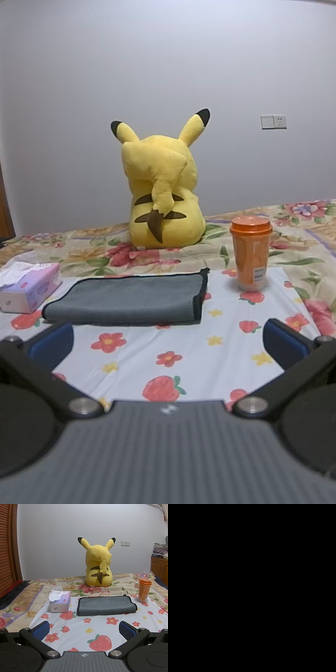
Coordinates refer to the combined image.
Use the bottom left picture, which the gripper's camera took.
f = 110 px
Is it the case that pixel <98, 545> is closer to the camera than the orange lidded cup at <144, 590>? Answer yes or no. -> No.
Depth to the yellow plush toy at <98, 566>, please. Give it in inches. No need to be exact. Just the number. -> 34
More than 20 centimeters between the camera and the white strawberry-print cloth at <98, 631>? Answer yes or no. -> Yes.
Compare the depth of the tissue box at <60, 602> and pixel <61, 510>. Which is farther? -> pixel <61, 510>
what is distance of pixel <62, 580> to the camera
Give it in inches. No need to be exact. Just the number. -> 44
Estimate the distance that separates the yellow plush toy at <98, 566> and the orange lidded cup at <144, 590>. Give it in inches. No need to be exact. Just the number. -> 17
